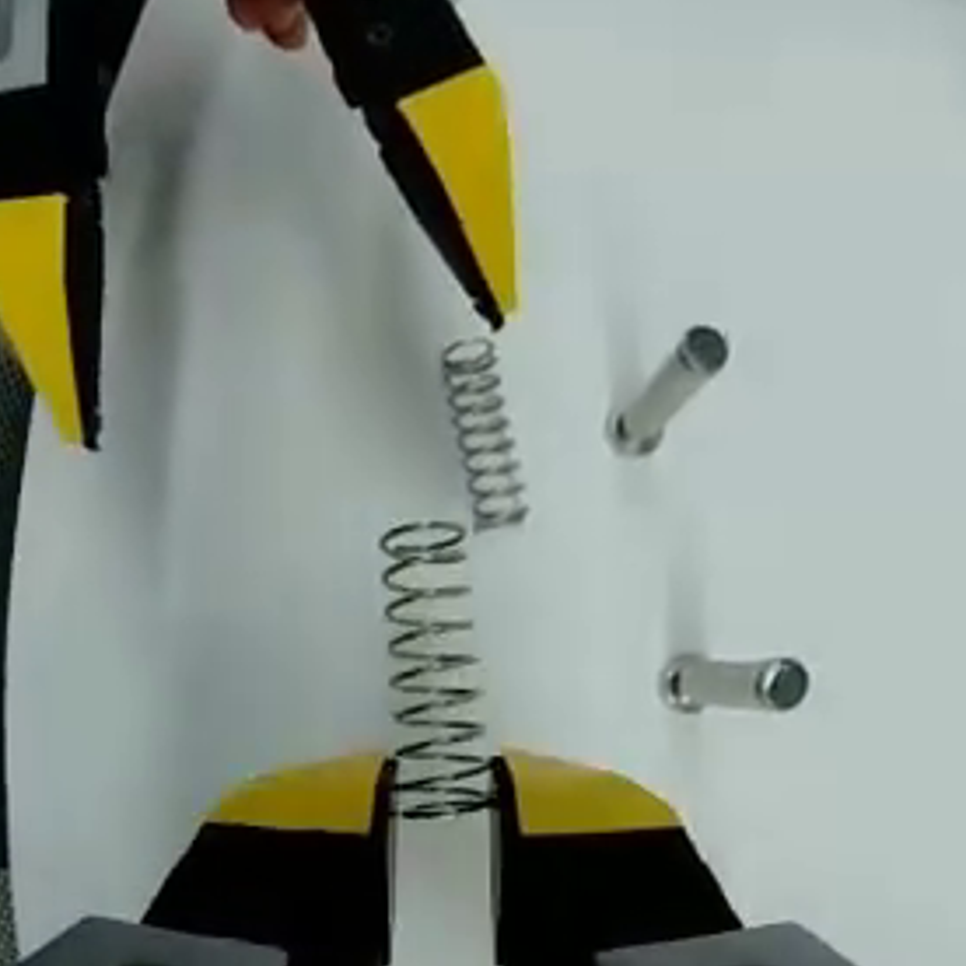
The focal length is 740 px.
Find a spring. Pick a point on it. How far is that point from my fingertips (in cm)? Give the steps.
Where the fingertips would meet: at (436, 780), depth ≈ 12.5 cm
Spring: at (470, 362), depth ≈ 21.9 cm
Ahead = object depth - fingertip depth = 21.9 - 12.5 = 9.4 cm
Right of the fingertips ≈ 1.3 cm
Down from the fingertips ≈ -8.5 cm
Distance = sqrt(ahead^2 + right^2 + down^2) = sqrt(9.4^2 + 1.3^2 + (-8.5)^2) = 12.7 cm
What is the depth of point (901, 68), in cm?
27.6
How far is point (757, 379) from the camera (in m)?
0.221
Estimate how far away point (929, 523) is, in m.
0.206
